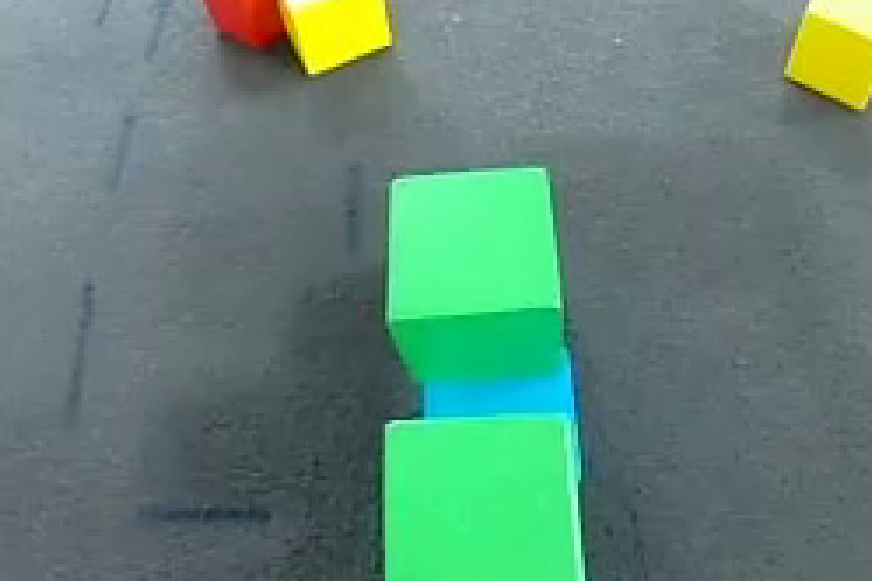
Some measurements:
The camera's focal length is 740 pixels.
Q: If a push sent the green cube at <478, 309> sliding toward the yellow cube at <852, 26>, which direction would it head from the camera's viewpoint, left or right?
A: right
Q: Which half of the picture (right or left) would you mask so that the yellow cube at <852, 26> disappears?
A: right
